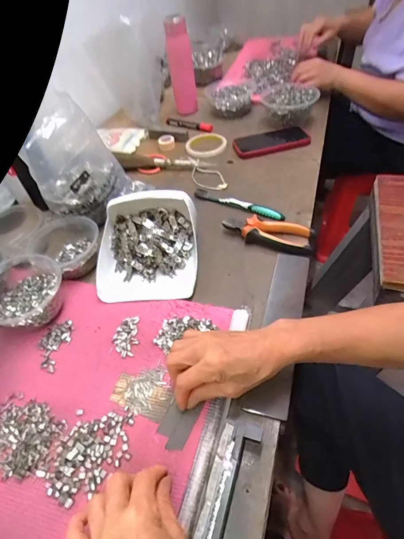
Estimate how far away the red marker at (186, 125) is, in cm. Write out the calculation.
Edges: (165, 121), (212, 128)
Physical size parallel to the image plane ≈ 12.5 cm
Size in the image = √((212 - 165)² + (128 - 121)²) = 48 px
Focal length ≈ 330 px
Depth = focal length × physical size / size in the image = 330 × 12.5 / 48 = 85.9 cm
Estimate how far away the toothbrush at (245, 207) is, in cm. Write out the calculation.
Edges: (194, 192), (285, 218)
Physical size parallel to the image plane ≈ 17.7 cm
Size in the image = √((285 - 194)² + (218 - 192)²) = 95 px
Depth = focal length × physical size / size in the image = 330 × 17.7 / 95 = 61.5 cm
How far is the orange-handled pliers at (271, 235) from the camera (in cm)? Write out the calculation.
Edges: (222, 224), (308, 242)
Physical size parallel to the image plane ≈ 14.7 cm
Size in the image = √((308 - 222)² + (242 - 224)²) = 88 px
Depth = focal length × physical size / size in the image = 330 × 14.7 / 88 = 55.1 cm
